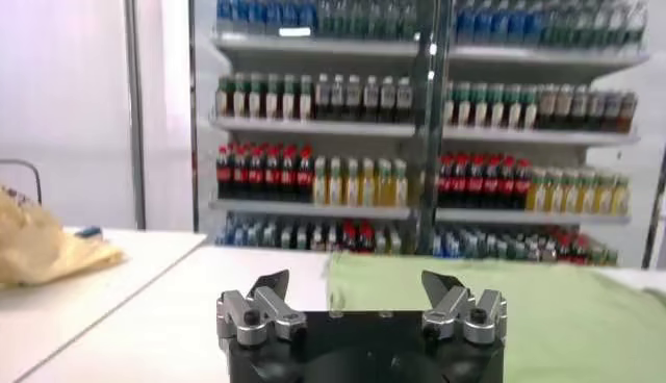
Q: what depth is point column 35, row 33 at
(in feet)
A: Point column 35, row 33 sits about 6.5 feet away.
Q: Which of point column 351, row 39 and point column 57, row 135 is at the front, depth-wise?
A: Point column 351, row 39, it seems.
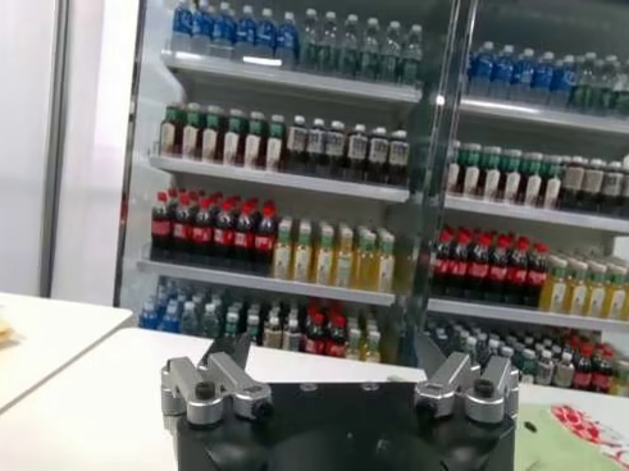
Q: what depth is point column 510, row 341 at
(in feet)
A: Point column 510, row 341 sits about 5.2 feet away.
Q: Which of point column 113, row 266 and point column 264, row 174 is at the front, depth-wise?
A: Point column 264, row 174, it seems.
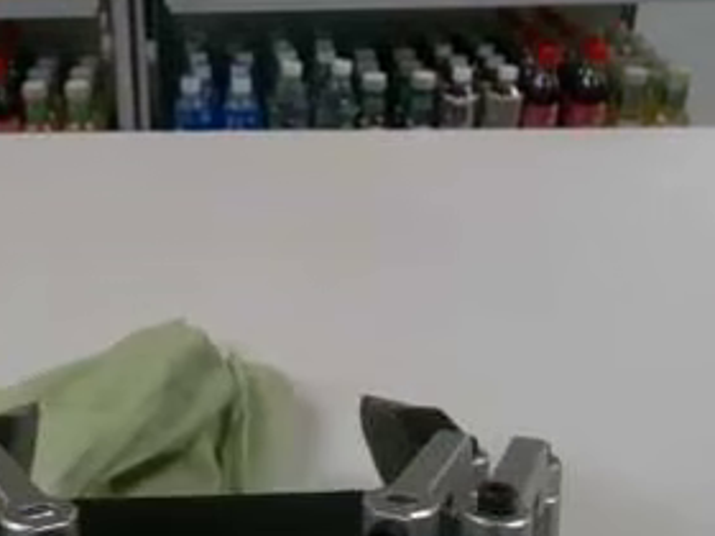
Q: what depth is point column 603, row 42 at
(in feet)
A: Point column 603, row 42 sits about 4.8 feet away.
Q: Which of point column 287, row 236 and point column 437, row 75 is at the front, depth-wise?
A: Point column 287, row 236, it seems.
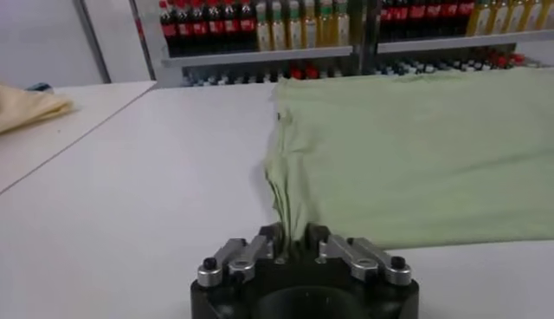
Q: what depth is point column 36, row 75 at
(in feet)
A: Point column 36, row 75 sits about 6.4 feet away.
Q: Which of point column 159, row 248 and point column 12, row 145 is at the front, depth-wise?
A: Point column 159, row 248, it seems.
